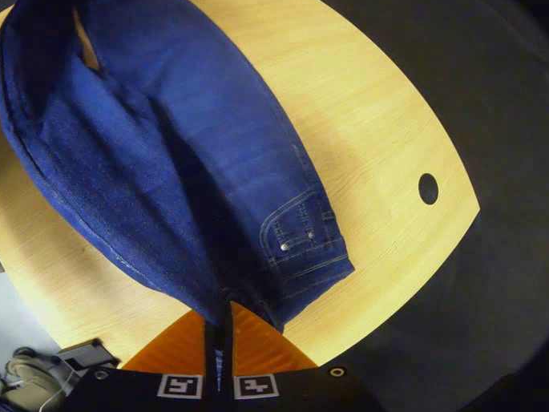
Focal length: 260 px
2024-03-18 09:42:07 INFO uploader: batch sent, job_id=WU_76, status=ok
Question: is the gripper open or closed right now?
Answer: closed, or very nearly

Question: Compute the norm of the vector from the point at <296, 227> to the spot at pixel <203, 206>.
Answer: about 8.9 centimetres

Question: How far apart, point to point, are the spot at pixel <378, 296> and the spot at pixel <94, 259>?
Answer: about 35.7 centimetres

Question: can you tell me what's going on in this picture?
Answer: a gripper with orange fingers is at the waist end of a pair of blue jeans lying on a light wooden table.

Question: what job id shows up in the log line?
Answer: it's WU_76

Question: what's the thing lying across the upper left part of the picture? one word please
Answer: jeans

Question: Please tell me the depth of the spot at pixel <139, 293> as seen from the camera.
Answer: about 22.9 centimetres

